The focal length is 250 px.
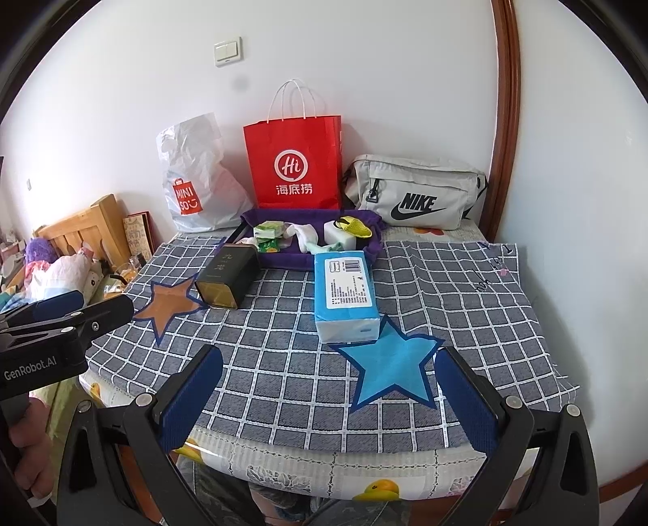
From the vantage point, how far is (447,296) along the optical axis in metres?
0.415

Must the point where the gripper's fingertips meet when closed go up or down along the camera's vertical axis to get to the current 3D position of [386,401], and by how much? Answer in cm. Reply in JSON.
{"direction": "down", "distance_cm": 12.3}

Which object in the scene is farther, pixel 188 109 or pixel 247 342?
pixel 188 109

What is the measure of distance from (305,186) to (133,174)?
0.742 meters

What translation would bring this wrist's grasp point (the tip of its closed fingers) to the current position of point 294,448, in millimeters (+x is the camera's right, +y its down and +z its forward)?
(-42, 169, 114)

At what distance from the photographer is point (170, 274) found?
19.99 inches

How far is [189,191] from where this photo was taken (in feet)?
1.752

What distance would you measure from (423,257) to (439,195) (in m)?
0.180

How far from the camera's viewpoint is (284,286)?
46.4cm

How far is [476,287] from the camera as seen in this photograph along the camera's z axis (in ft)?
1.421

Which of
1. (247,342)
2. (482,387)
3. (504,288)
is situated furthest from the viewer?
(504,288)

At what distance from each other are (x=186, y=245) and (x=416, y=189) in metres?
0.612

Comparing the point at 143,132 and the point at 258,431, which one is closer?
the point at 258,431

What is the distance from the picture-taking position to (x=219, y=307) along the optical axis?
42.7 centimetres

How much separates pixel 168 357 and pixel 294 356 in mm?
217

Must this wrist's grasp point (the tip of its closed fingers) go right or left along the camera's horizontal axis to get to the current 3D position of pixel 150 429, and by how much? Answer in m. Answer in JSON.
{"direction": "left", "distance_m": 0.055}

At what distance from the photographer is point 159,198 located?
76.7 centimetres

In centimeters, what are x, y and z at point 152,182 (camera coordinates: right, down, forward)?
(-67.3, -35.5, 72.4)

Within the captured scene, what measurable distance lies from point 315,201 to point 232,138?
34.1cm

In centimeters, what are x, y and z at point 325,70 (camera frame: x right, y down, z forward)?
(-1.1, -54.9, 50.0)

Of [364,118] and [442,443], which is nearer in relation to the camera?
[442,443]

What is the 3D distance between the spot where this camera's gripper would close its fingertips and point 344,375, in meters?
0.216

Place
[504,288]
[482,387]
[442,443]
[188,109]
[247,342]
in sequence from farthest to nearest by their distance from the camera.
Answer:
1. [188,109]
2. [504,288]
3. [247,342]
4. [442,443]
5. [482,387]

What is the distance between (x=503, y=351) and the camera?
315 millimetres

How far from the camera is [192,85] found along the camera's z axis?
510 mm

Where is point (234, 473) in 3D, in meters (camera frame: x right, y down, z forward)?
(-0.117, 0.244, 0.219)

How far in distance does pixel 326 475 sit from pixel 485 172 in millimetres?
855
